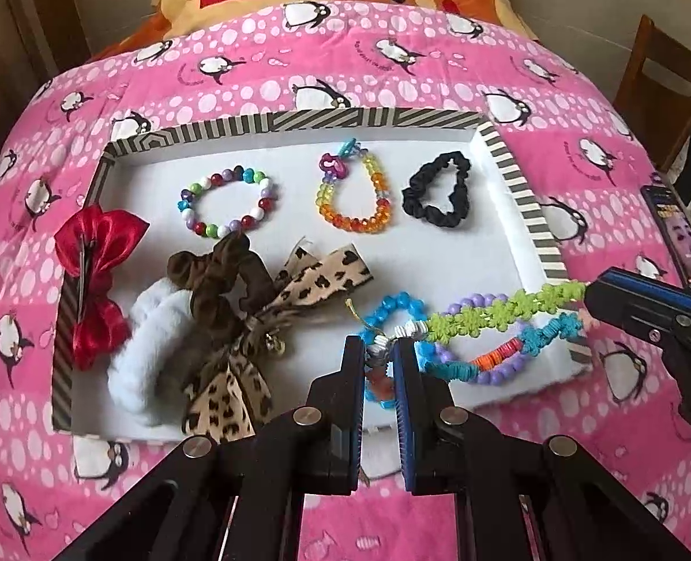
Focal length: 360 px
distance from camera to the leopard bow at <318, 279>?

20.1 cm

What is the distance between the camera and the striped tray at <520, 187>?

23.8 cm

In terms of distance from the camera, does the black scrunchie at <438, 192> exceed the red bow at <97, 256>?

Yes

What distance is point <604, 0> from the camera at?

46.8 cm

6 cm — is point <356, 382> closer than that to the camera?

No

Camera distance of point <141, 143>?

24.5 cm

